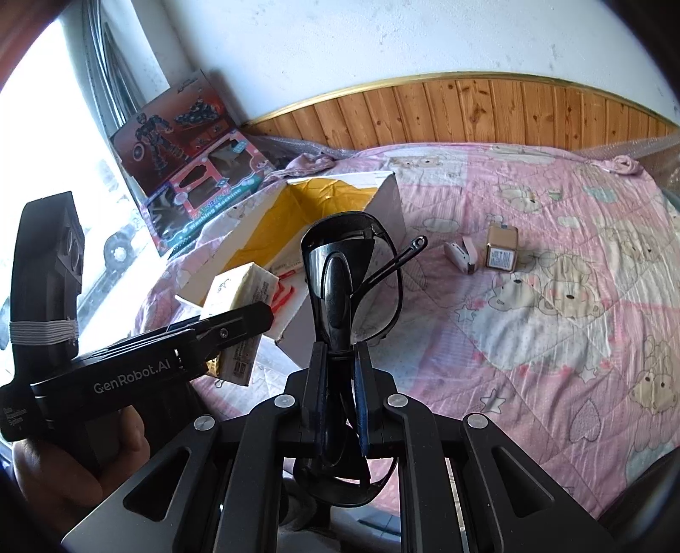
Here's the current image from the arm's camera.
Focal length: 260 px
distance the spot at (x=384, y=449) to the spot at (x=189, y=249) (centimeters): 77.7
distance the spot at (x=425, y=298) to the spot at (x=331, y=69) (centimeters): 73.1
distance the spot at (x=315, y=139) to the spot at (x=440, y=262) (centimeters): 69.6
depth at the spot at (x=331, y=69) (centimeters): 60.7
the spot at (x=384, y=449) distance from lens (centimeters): 6.4
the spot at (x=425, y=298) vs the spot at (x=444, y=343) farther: spot at (x=425, y=298)
